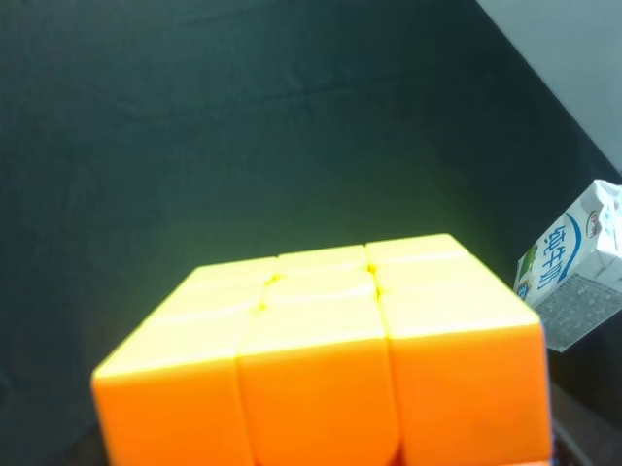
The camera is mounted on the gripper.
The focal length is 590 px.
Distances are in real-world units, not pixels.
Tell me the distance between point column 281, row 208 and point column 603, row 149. They're about 30.4 centimetres apart.
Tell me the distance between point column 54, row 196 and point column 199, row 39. They're about 20.2 centimetres apart.
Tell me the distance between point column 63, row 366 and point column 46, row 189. They're about 13.0 centimetres apart.
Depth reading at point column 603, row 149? Approximately 53.4 centimetres.
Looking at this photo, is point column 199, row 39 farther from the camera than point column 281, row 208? yes
